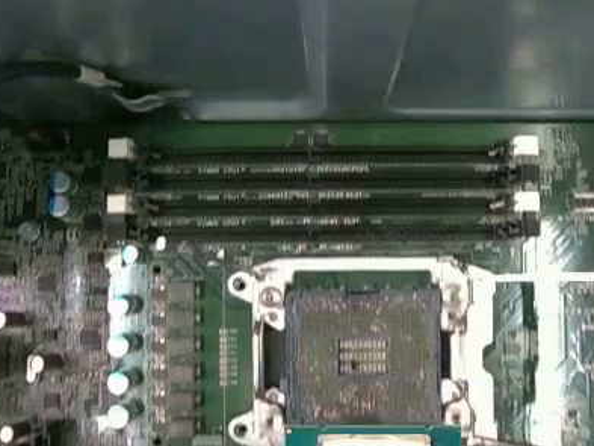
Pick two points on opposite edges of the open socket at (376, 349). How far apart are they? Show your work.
Real span ≈ 6.0 cm
Endpoints: (283, 349), (440, 349)
Span in pixels = 440 - 283 = 157 px
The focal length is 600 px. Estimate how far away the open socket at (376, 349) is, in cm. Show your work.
Depth = focal length × real span / span in pixels = 600 × 6.0 / 157 = 22.9 cm
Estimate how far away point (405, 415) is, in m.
0.225
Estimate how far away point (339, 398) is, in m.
0.229
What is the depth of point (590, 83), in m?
0.199
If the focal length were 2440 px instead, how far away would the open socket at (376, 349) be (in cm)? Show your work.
Depth = focal length × real span / span in pixels = 2440 × 6.0 / 157 = 93.2 cm
